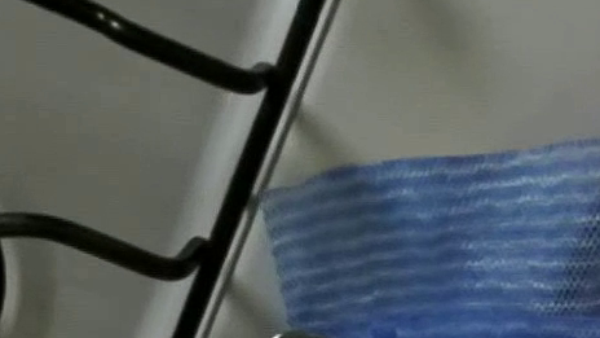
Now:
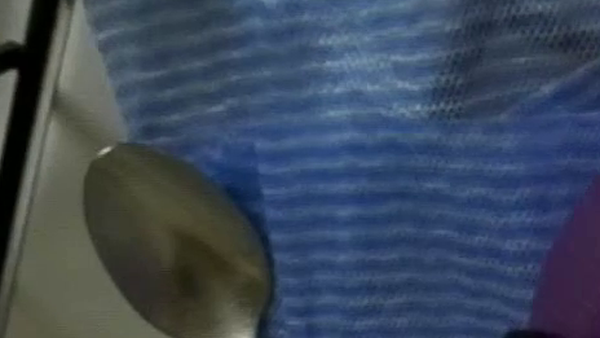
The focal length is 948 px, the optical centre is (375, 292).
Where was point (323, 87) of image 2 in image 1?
[464, 282]
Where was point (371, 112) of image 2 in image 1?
[510, 304]
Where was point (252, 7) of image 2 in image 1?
[407, 221]
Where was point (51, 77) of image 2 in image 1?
[226, 267]
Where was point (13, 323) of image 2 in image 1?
out of view
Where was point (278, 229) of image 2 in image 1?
out of view
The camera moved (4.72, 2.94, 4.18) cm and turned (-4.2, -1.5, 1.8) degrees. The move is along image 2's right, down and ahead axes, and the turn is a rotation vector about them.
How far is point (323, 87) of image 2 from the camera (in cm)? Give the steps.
Same point in image 1: (464, 282)
Lens distortion: small
Without the rotation = (464, 282) rotated by (4.2, 1.5, -1.8) degrees = (488, 209)
Parallax in x = 488 - 323 = 165 px
Pixels from centre = 488 - 375 = 113 px
Depth = (focal length * move right - pixels from centre * move ahead) / parallax = (948 * 4.72 - 113 * 4.18) / 165 = (4474.56 - 472.34) / 165 = 4002.22 / 165 = 24.3 cm
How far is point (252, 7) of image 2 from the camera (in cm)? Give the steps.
Same point in image 1: (407, 221)
Lens distortion: small
Without the rotation = (407, 221) rotated by (4.2, 1.5, -1.8) degrees = (429, 149)
Parallax in x = 429 - 252 = 177 px
Pixels from centre = 429 - 375 = 54 px
Depth = (focal length * move right - pixels from centre * move ahead) / parallax = (948 * 4.72 - 54 * 4.18) / 177 = (4474.56 - 225.72) / 177 = 4248.84 / 177 = 24.0 cm
